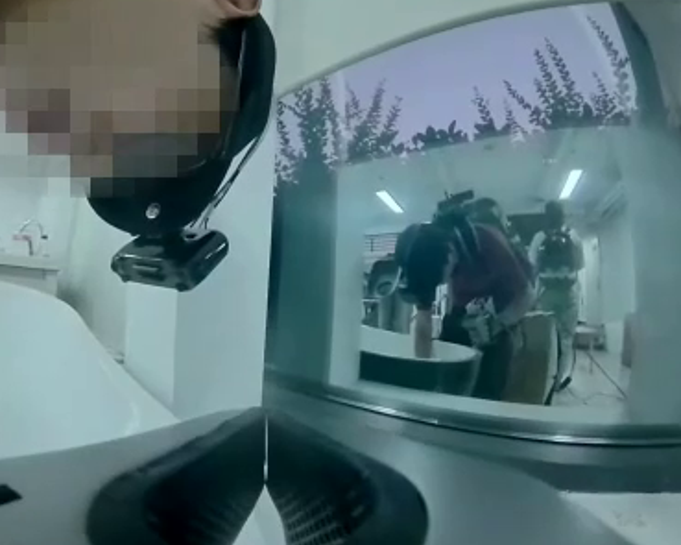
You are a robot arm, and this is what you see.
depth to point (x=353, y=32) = 422 mm
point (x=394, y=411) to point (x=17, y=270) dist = 1368 mm
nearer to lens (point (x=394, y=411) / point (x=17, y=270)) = point (x=394, y=411)
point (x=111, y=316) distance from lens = 803 mm
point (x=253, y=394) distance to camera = 484 mm
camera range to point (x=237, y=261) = 453 mm
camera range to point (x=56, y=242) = 1214 mm
